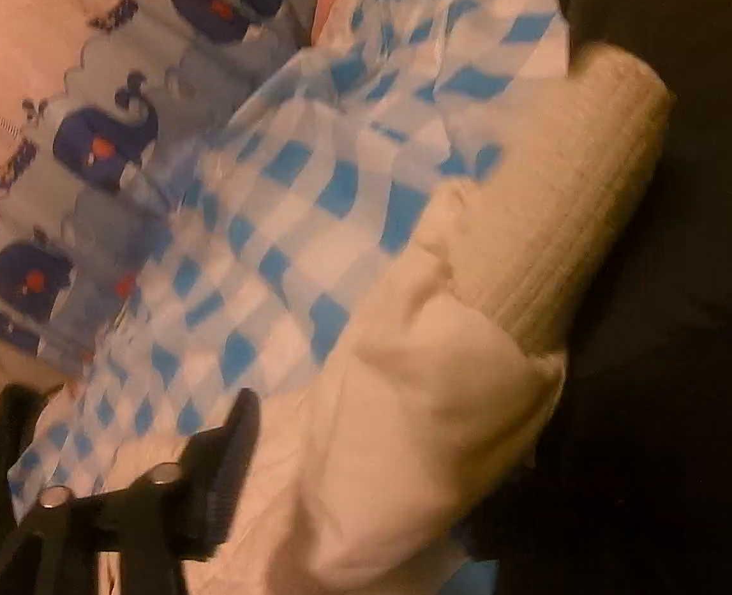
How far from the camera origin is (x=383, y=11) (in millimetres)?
583

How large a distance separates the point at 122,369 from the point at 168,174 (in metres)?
0.43

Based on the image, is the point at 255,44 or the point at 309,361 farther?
the point at 255,44

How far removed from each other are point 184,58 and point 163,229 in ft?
1.37

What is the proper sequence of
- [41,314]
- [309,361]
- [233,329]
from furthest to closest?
[41,314], [233,329], [309,361]

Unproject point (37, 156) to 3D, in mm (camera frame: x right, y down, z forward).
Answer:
(-749, -333, 635)

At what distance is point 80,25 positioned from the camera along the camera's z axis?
1.816 feet

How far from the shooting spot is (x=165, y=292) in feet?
1.99

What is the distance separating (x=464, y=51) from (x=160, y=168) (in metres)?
0.66

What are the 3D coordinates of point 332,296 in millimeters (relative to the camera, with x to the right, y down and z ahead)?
(-33, -1, 390)

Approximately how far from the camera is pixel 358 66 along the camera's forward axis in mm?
532

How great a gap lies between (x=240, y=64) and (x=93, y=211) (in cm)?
48.9

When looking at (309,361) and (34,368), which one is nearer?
(309,361)

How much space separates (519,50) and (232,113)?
2.230 ft

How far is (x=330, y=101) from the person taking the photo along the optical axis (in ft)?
1.75

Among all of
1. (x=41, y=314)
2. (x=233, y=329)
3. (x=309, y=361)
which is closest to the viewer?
(x=309, y=361)

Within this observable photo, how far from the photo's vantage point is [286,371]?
1.258ft

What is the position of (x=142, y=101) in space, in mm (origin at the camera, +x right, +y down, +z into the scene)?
(-485, -439, 696)

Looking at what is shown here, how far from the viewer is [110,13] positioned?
22.67 inches

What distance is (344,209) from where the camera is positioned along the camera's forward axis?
0.43 meters

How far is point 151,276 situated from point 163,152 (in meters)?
0.30

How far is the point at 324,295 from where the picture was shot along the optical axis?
39.7 centimetres

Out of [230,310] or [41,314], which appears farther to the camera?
[41,314]
